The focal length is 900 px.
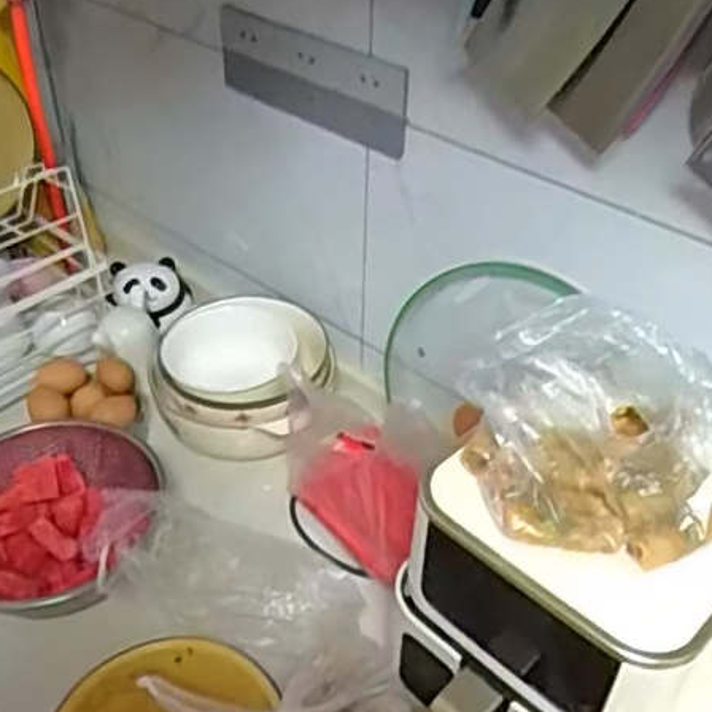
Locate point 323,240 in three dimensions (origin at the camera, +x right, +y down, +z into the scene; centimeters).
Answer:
(-4.2, -14.8, 116.2)

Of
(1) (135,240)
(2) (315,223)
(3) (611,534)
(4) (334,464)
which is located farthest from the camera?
(1) (135,240)

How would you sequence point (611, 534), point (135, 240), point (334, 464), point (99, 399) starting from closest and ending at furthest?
point (611, 534)
point (334, 464)
point (99, 399)
point (135, 240)

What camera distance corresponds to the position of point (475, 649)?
70.3 centimetres

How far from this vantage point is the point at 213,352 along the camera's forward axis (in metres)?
1.15

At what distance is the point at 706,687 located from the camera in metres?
0.89

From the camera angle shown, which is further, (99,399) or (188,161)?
(188,161)

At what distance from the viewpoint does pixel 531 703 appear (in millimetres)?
683

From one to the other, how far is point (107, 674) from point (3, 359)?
1.633 ft

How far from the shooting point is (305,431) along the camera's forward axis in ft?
3.39

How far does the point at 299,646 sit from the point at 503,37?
0.57 meters

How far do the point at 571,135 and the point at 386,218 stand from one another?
0.31 meters

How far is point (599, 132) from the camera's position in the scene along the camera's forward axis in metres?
0.74

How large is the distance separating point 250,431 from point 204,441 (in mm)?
58

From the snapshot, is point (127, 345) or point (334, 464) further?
point (127, 345)

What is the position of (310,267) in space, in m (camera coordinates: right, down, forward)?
(-0.061, -0.119, 1.216)

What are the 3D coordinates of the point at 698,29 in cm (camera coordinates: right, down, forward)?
(24.4, -23.2, 64.2)

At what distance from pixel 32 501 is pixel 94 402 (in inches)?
5.23

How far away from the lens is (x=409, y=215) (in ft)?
3.29

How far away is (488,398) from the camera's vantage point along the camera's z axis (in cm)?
67.9

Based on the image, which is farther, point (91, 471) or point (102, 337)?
point (102, 337)

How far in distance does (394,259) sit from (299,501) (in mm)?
301

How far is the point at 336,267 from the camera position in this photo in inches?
46.22
